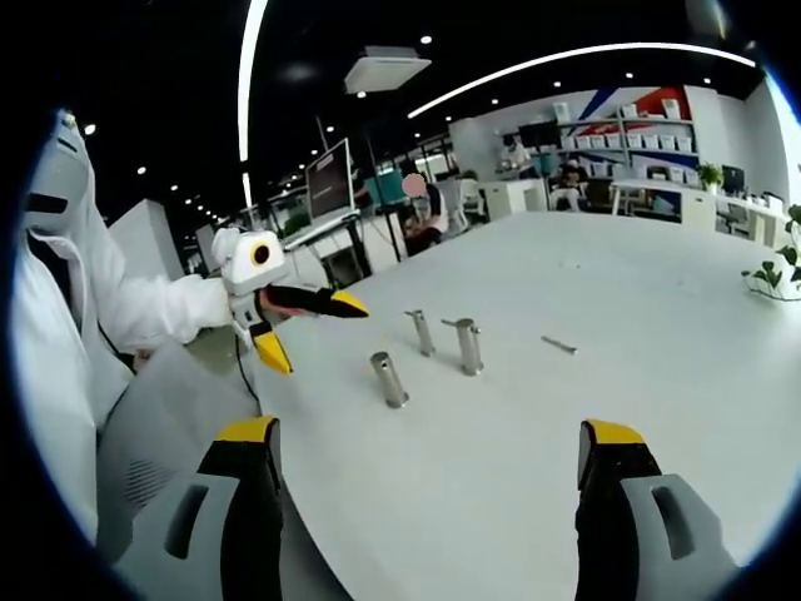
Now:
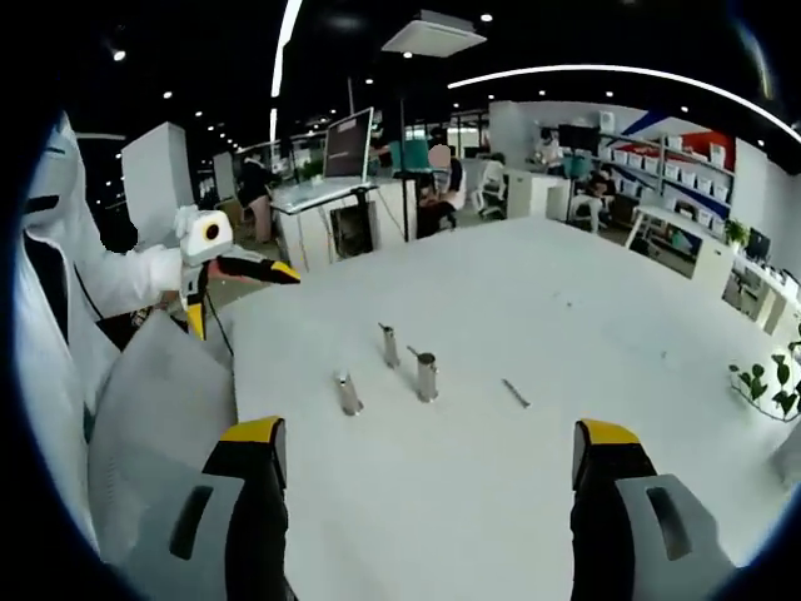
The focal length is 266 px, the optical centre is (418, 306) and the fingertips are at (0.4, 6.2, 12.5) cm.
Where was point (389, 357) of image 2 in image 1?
[423, 346]
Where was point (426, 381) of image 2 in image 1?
[468, 350]
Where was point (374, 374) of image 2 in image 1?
[412, 365]
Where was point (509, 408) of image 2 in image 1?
[557, 359]
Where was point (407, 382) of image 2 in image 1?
[448, 363]
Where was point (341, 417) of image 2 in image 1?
[386, 411]
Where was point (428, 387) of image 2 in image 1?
[472, 357]
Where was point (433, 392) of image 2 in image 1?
[478, 363]
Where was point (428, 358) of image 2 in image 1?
[466, 322]
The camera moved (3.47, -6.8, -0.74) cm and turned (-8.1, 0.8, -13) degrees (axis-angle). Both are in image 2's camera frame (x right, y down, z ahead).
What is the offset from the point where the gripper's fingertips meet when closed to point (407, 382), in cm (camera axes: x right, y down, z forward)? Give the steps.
Same point in image 1: (448, 363)
Lens distortion: small
With the camera's turn undone = (448, 363) rotated by (8.1, -0.8, 13) degrees = (435, 330)
Disparity in y = 330 - 382 = -52 px
Pixels from centre = 330 - 306 = 24 px
Depth = (focal length * move down - pixels from centre * move ahead) / disparity = (266 * (-6.8) - 24 * (-0.74)) / (-52) = (-1808.8 - (-17.76)) / (-52) = -1791.04 / (-52) = 34.4 cm
Right of the camera ~ -1.5 cm
Down from the camera ~ 10.2 cm
Offset = (right, down, depth) - fingertips = (-1.5, 10.2, 34.4) - (0.4, 6.2, 12.5) = (-1.9, 4.0, 21.9) cm
Between the fingers? no
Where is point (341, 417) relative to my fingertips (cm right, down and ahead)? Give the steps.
Same point in image 1: (386, 411)
Lens distortion: too large to triangulate
Depth ~ 28.9 cm
Right of the camera ~ -9.3 cm
Down from the camera ~ 13.3 cm
Offset = (right, down, depth) - fingertips = (-9.3, 13.3, 28.9) - (0.4, 6.2, 12.5) = (-9.7, 7.1, 16.4) cm
Between the fingers? no
